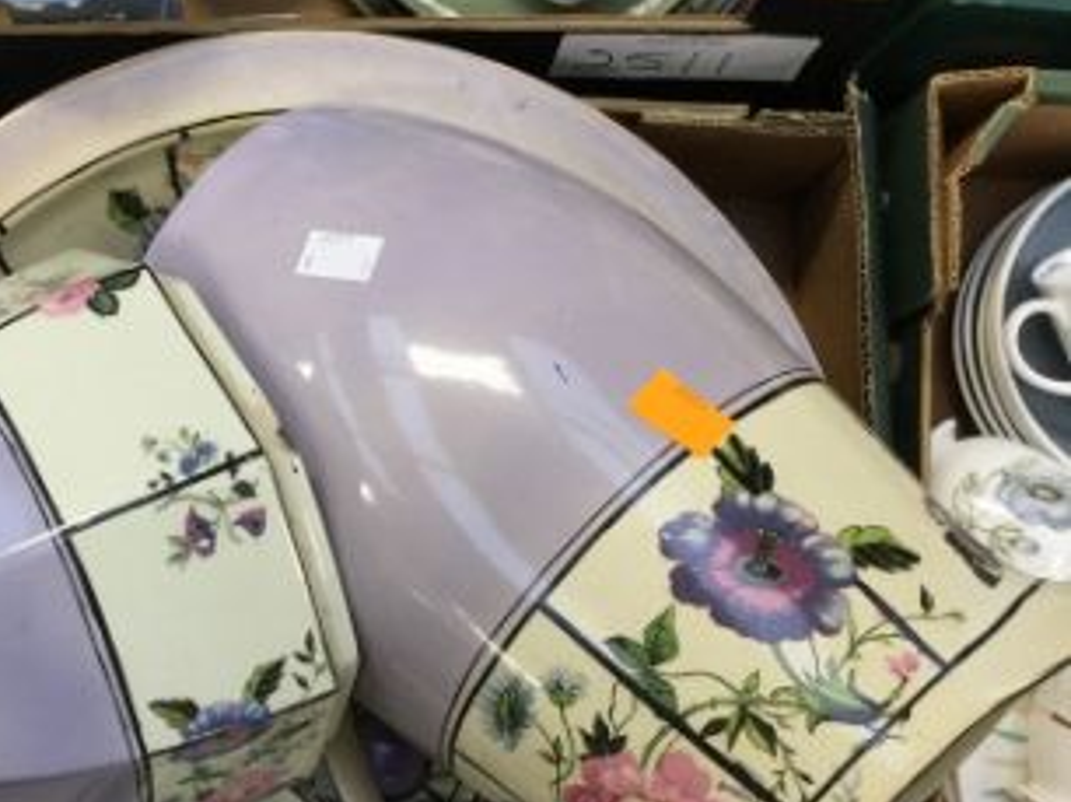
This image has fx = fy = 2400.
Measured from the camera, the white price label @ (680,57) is 961mm away.
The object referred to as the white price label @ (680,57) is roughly 104mm long.
